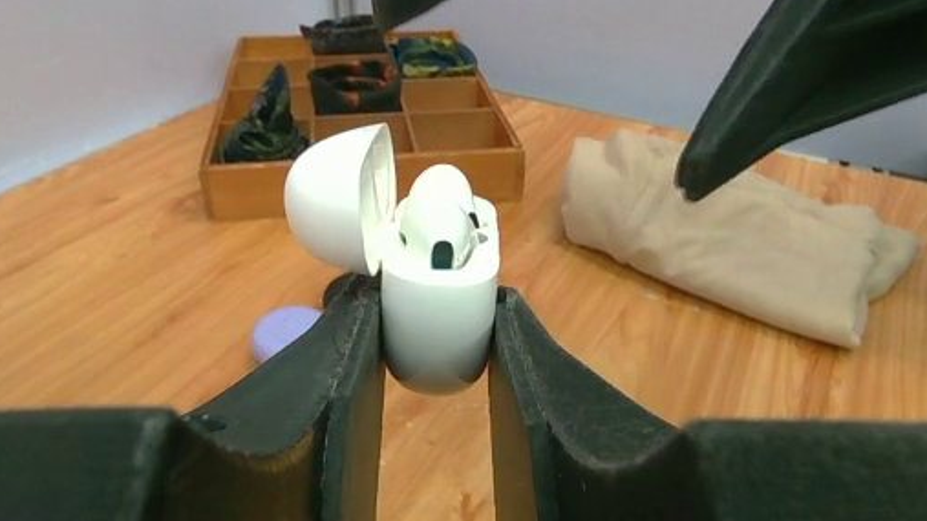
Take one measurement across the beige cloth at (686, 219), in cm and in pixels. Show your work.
Real span ≈ 23.2 cm
Edge pixels: (566, 178), (887, 289)
Span in pixels = sqrt((887 - 566)^2 + (289 - 178)^2) = 340 px
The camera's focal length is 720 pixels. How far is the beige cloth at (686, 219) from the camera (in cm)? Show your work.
Distance from the camera = focal length * real span / span in pixels = 720 * 23.2 / 340 = 49.1 cm
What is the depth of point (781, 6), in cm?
12.2
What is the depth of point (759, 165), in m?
0.67
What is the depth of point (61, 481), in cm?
3.2
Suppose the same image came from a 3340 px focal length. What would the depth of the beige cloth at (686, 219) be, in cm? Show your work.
Distance from the camera = focal length * real span / span in pixels = 3340 * 23.2 / 340 = 227.9 cm
